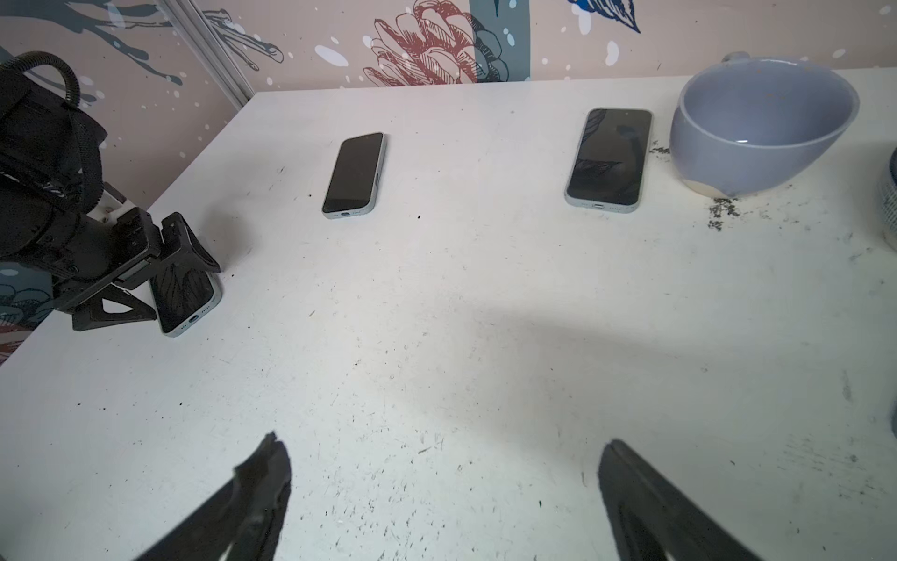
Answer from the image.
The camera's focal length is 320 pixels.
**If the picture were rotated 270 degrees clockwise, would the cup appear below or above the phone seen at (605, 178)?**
above

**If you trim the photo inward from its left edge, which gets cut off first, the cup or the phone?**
the phone

